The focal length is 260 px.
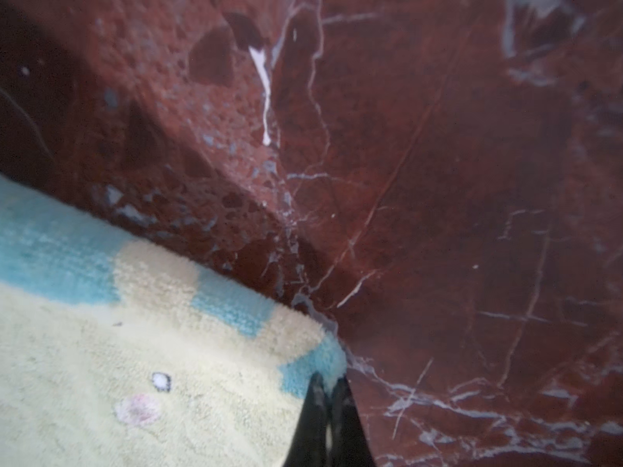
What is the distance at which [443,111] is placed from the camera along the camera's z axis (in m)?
0.084

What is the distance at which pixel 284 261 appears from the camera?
101 millimetres

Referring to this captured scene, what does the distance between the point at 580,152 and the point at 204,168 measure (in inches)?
5.05

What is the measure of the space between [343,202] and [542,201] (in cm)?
7.1

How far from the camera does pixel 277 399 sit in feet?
0.327

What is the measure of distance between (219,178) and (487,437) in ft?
0.519

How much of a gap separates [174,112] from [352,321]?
0.095 metres

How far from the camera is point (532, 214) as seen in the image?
0.295ft

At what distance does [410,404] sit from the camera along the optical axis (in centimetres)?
11.5

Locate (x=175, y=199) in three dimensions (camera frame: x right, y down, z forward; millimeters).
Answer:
(-48, -11, 97)

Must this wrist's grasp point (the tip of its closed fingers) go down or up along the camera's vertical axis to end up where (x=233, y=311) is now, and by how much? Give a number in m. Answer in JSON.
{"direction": "up", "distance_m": 0.028}

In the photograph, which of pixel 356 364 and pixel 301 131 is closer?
pixel 301 131

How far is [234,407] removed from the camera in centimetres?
10.7

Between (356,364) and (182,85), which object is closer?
(182,85)

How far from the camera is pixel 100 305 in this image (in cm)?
8.2

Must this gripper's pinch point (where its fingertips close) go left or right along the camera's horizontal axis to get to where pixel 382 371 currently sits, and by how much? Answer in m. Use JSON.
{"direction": "right", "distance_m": 0.026}

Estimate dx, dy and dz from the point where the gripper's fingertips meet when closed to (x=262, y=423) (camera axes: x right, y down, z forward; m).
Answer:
(-0.024, 0.023, 0.016)

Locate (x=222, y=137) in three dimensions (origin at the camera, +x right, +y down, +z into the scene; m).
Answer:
(-0.030, -0.030, 0.091)

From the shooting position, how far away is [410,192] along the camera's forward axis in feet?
0.299

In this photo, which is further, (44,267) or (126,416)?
(126,416)

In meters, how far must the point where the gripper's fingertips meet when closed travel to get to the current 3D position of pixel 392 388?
0.039

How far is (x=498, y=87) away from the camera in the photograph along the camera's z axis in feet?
0.265

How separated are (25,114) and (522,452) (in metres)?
0.238

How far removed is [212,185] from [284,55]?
4.7 centimetres

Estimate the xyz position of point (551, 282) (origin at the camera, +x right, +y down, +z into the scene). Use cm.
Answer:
(9.3, 1.8, 9.6)
